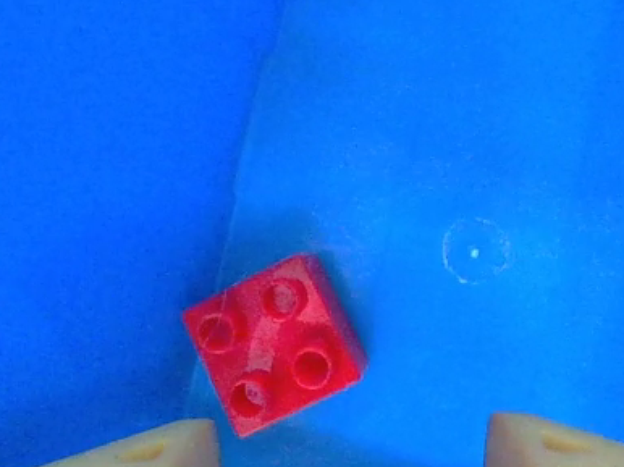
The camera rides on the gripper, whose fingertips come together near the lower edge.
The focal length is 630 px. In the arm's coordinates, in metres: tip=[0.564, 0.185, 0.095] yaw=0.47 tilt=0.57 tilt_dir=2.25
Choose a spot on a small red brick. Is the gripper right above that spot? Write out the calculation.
Small red brick: at (275, 344)
Spot straight below the gripper: (386, 379)
Error right in the image ~ -0.023 m
Error up in the image ~ 0.010 m
Image right, in the arm's axes = (cos(yaw), sin(yaw)) = (cos(0.47), sin(0.47)) = (0.892, 0.453)
Image up, in the arm's axes = (-sin(yaw), cos(yaw)) = (-0.453, 0.892)
Move = error right * image right + error up * image up = -0.023 * (0.892, 0.453) + 0.010 * (-0.453, 0.892) = (-0.025, -0.001) m
Target = tip + move = (0.564, 0.185) + (-0.025, -0.001) = (0.539, 0.184) m
Distance to move = sqrt((-0.025)**2 + (-0.001)**2) = 0.025 m
Lined up (within 0.02 m)? 0.025 >= 0.02, so no
